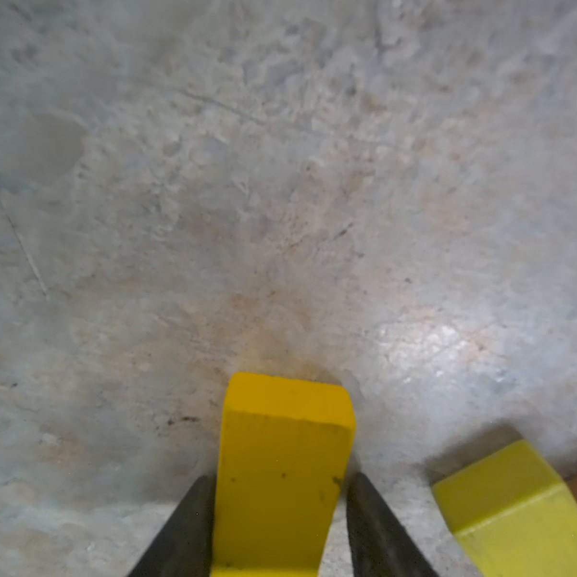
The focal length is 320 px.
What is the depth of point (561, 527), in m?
0.078
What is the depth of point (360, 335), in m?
0.075
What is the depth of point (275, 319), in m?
0.075
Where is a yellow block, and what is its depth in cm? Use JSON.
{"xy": [284, 438], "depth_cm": 6.9}
